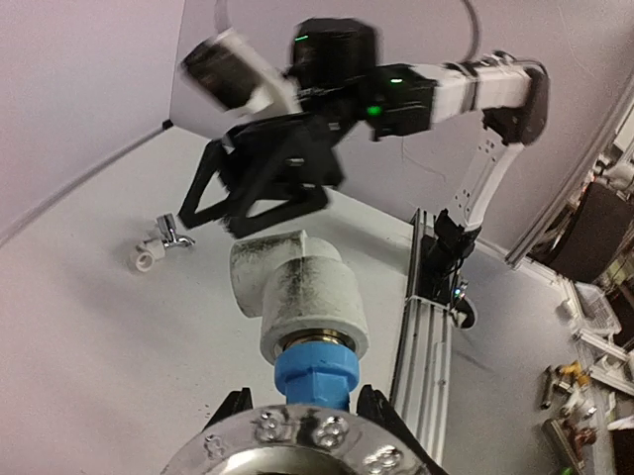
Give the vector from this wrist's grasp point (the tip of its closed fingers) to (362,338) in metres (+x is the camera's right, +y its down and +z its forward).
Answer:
(0.017, -0.017, 0.010)

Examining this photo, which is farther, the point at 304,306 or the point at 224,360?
the point at 224,360

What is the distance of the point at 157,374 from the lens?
15.49 inches

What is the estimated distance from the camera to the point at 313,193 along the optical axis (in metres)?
0.257

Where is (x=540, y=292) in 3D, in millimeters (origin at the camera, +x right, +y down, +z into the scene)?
(632, 166, 761)

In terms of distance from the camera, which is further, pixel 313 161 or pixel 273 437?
pixel 313 161

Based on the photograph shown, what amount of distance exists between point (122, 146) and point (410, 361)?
80.2 centimetres

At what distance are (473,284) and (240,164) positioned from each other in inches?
25.03

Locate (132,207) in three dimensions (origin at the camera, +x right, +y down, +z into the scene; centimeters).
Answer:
(-34.6, -4.8, 60.0)

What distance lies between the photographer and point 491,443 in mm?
420

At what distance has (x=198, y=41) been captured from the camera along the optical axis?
0.737m

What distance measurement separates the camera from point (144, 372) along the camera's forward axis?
389 mm

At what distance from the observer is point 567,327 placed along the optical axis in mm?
687

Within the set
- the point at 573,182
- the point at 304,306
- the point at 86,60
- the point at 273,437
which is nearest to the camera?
the point at 273,437

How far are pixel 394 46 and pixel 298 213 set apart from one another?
0.564 m

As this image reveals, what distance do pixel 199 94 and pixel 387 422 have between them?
91.5 centimetres

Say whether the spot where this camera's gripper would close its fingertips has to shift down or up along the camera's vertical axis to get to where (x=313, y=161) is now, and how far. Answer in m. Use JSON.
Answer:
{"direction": "up", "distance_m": 0.105}

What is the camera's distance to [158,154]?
74.9 cm

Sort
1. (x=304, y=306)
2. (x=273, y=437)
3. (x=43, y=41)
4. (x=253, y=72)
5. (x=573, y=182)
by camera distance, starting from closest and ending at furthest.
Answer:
1. (x=273, y=437)
2. (x=304, y=306)
3. (x=253, y=72)
4. (x=43, y=41)
5. (x=573, y=182)

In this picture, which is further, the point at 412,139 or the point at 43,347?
the point at 412,139

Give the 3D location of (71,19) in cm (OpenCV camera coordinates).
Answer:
(-42.4, -38.0, 41.6)

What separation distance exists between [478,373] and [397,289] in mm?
231

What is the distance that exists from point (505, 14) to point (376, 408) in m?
0.749

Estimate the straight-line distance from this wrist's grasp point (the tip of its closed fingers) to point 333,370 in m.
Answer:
0.014

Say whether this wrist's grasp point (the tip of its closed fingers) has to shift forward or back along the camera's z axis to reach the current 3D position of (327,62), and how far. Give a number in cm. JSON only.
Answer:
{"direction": "forward", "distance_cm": 17.1}

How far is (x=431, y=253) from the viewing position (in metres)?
0.668

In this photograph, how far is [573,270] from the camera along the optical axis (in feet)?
3.939
